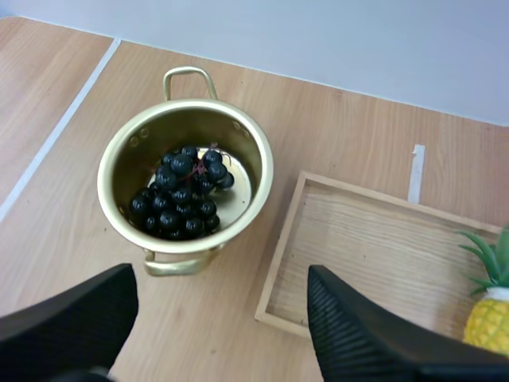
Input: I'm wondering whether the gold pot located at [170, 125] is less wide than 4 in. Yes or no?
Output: No
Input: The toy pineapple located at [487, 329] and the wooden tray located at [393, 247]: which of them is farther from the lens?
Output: The wooden tray
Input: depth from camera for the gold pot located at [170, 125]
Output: 0.336 m
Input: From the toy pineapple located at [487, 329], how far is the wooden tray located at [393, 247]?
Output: 0.100 m
